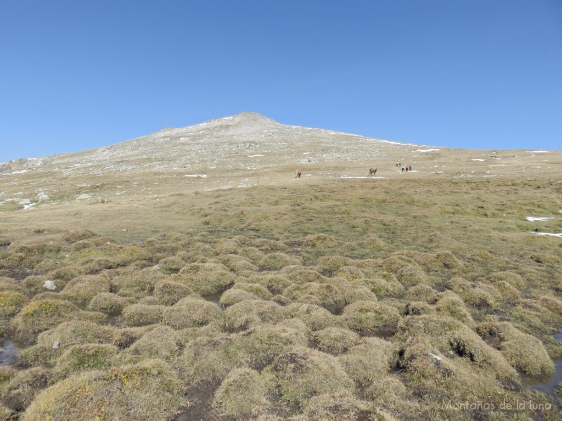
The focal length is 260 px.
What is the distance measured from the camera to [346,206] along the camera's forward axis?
34.0 metres

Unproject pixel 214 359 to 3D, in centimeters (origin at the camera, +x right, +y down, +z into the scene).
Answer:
(-207, 468, 827)

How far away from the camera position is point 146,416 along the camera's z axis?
6.27 metres

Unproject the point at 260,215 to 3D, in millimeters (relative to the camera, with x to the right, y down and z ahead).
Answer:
(-2294, 597, 30312)

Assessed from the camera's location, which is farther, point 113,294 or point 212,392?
point 113,294

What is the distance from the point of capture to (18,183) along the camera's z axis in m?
73.1

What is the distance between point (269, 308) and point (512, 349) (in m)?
8.43

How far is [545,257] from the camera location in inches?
672

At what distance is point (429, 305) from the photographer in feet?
37.5

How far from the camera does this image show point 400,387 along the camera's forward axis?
7230 mm

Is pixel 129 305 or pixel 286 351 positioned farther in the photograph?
pixel 129 305

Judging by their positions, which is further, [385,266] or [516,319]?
[385,266]

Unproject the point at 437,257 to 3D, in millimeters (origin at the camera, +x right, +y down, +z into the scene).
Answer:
(10223, 3072, 17328)

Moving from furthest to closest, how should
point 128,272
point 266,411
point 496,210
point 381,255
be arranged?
point 496,210 → point 381,255 → point 128,272 → point 266,411

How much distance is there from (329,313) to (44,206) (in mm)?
49900

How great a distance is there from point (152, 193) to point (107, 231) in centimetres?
2893

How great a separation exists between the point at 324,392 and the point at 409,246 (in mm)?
16294

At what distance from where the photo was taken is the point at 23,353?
8250mm

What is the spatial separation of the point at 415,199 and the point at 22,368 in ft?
129

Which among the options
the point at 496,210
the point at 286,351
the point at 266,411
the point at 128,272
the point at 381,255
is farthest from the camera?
the point at 496,210

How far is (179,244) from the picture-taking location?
67.9ft

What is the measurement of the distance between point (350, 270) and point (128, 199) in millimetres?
43959

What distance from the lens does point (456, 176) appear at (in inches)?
2222
